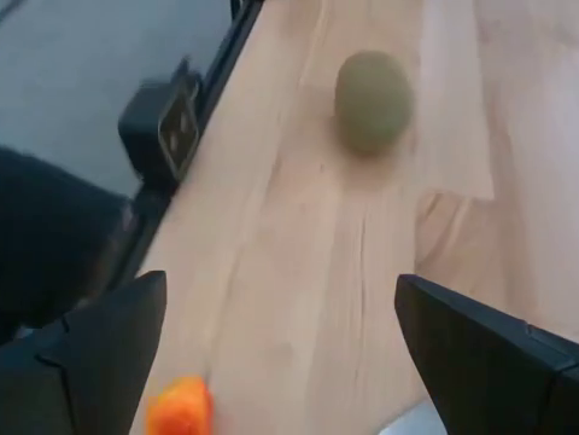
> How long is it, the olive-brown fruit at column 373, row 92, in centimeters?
6.6 centimeters.
